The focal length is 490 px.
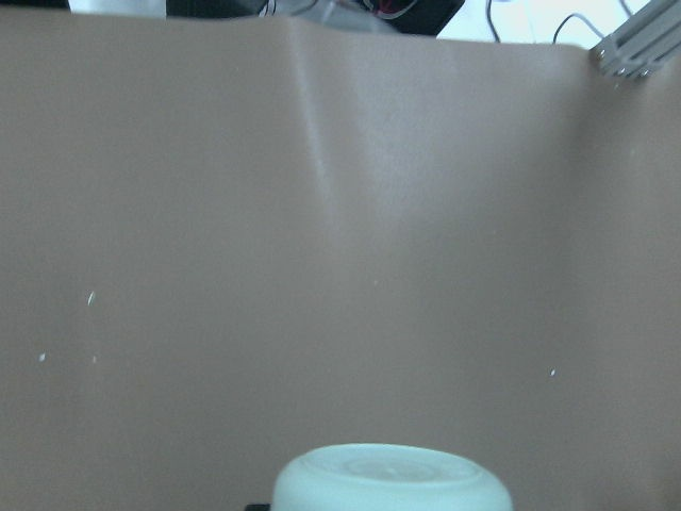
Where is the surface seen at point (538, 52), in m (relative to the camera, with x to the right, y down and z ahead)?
(0.238, -0.248, 0.595)

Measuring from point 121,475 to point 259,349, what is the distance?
13.7 centimetres

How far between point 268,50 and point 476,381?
393 millimetres

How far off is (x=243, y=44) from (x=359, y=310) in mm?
291

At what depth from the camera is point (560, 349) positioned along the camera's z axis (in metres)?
0.547

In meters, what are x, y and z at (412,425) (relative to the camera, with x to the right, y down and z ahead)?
(0.064, 0.150, 0.446)

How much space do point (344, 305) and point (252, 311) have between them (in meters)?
0.086

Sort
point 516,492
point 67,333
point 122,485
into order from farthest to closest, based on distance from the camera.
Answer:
point 516,492, point 67,333, point 122,485

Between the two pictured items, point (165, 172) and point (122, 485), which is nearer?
point (122, 485)

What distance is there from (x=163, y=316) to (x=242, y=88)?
234mm

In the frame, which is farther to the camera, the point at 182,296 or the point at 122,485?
the point at 182,296

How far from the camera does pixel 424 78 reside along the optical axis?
0.548 m

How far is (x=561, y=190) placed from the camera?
0.579 meters

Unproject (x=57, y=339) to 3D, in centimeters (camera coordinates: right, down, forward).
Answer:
(-22.6, 6.4, 39.4)

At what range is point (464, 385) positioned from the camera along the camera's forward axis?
484 mm

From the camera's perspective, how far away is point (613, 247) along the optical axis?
23.10 inches

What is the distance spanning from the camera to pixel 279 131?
48.7 centimetres

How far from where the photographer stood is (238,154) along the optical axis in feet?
1.579

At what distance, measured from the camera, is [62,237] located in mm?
415

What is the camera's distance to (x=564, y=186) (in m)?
0.580

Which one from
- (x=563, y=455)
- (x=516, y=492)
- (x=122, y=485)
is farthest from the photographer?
(x=563, y=455)

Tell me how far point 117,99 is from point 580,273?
0.523 m

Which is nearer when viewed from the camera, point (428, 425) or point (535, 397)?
point (428, 425)
